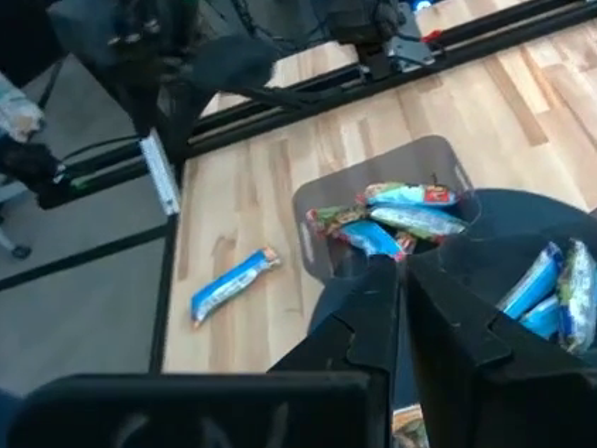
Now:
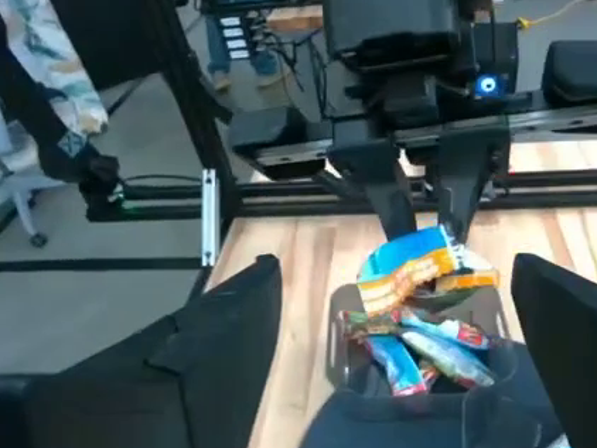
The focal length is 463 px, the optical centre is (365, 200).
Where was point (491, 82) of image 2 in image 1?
moved
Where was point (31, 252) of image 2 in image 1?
[19, 265]
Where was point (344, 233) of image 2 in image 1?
[296, 142]
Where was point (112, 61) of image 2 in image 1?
[23, 54]
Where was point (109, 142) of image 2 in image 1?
[53, 136]
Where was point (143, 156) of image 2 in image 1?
[92, 139]
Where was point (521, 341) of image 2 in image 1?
[484, 186]
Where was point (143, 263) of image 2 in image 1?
[131, 241]
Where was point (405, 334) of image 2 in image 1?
[374, 212]
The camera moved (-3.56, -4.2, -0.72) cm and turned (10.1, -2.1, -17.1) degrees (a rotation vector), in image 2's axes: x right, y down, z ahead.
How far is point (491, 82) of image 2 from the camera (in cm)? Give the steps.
Match in image 1: it moved, so can't triangulate
Depth by eye ~ 20.4 cm
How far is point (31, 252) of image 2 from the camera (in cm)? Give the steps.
Match in image 1: (19, 265)
Lens distortion: small
With the camera's turn undone = (19, 265) rotated by (-10.1, 2.1, 17.1) degrees = (22, 243)
Parallax in x = 22 - 31 = -9 px, too small to triangulate
Depth by eye ~ 207.3 cm
